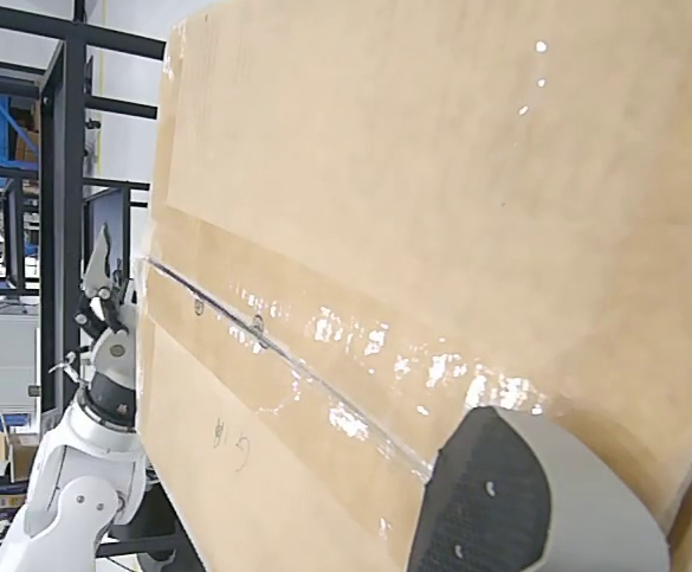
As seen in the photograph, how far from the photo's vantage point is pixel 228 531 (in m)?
0.219

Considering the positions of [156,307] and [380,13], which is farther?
[156,307]

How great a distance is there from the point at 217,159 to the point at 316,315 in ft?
0.325

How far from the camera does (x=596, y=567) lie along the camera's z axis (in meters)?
0.078

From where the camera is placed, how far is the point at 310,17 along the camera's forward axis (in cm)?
18.0

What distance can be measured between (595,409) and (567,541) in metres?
0.026

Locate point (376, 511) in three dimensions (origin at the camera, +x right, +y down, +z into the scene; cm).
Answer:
(0.7, 5.8, 14.4)

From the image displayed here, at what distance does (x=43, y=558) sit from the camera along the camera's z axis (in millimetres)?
414

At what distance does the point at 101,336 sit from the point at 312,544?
12.59 inches

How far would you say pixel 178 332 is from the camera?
0.274 metres

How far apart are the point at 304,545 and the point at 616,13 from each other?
153 millimetres

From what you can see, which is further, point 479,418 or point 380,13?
point 380,13

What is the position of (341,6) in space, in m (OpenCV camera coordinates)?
(-0.003, -0.074, 0.167)

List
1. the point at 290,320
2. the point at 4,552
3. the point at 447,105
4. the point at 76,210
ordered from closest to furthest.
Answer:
the point at 447,105 → the point at 290,320 → the point at 4,552 → the point at 76,210

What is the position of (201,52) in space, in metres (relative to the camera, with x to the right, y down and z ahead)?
(-0.065, -0.101, 0.261)

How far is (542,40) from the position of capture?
0.370 feet

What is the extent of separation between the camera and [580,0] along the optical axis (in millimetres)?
108

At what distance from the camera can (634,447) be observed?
0.093m

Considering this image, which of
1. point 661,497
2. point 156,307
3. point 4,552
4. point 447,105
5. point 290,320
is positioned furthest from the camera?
point 4,552

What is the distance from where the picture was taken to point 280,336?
0.612 ft

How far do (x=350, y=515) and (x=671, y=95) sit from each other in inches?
4.60

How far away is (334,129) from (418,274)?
2.14 inches

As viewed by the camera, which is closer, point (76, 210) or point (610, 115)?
point (610, 115)
